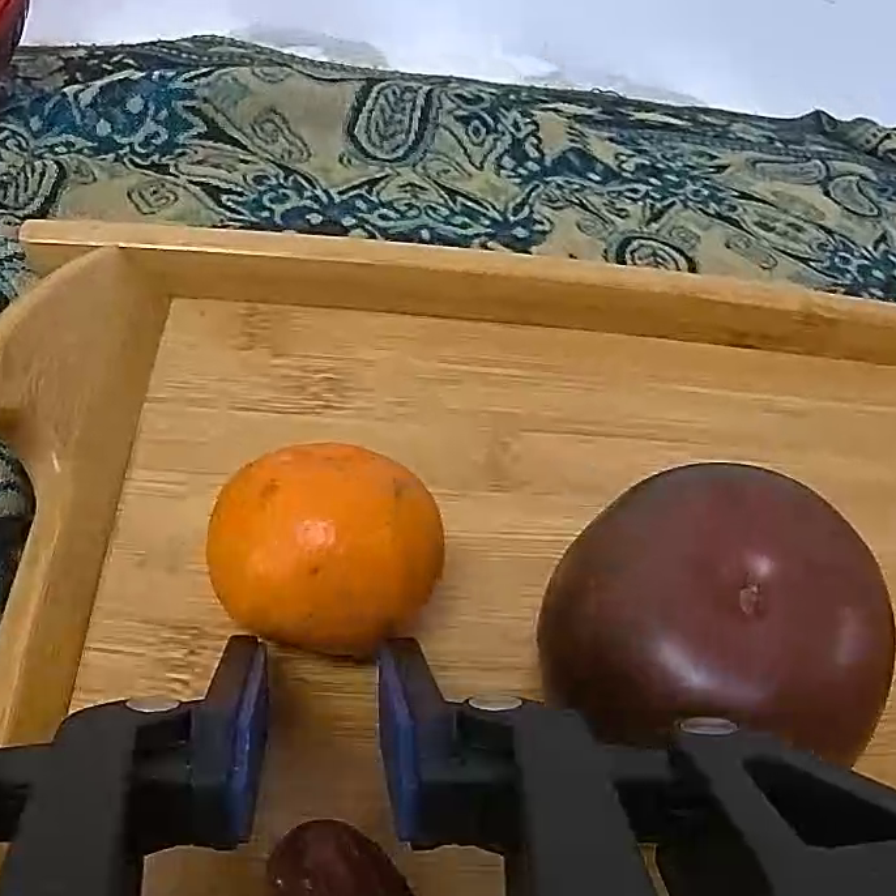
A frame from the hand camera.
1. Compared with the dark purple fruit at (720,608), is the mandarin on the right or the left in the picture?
Left.
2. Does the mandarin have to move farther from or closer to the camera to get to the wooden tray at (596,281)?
Farther.
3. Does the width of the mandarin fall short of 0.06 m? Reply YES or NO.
YES.
